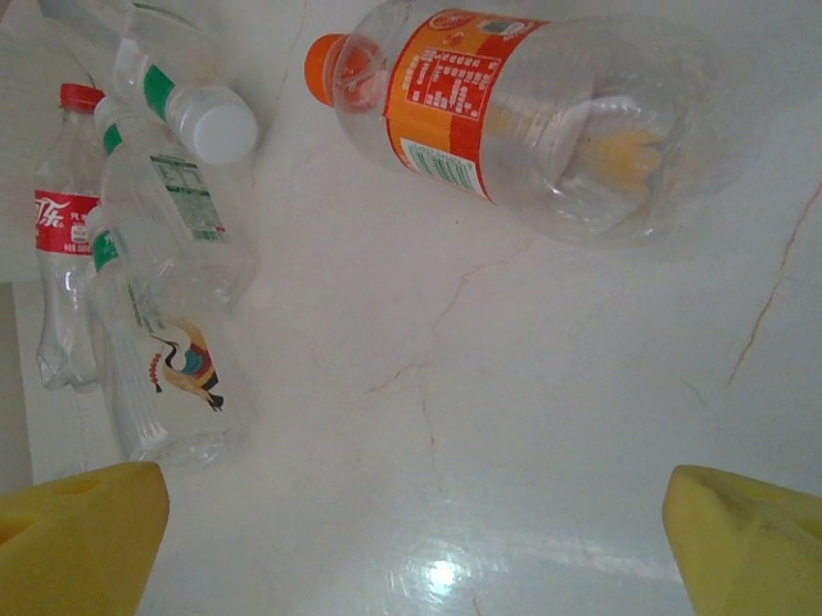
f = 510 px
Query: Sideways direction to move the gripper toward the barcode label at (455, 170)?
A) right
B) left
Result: A)
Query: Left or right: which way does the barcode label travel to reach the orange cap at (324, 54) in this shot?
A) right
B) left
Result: B)
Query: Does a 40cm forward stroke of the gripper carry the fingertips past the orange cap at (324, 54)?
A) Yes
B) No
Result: A)
